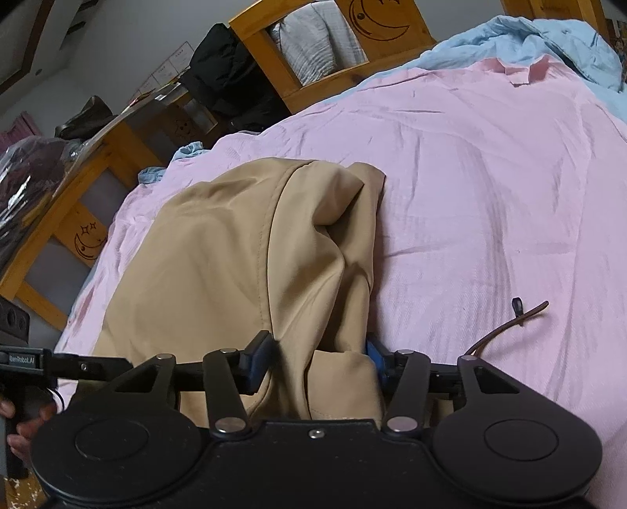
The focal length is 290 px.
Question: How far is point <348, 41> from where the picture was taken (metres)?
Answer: 0.675

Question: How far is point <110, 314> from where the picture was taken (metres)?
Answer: 0.196

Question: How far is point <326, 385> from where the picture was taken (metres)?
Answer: 0.115

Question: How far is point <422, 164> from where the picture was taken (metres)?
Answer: 0.227

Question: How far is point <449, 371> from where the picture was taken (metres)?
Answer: 0.082

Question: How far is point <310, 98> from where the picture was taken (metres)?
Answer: 0.489

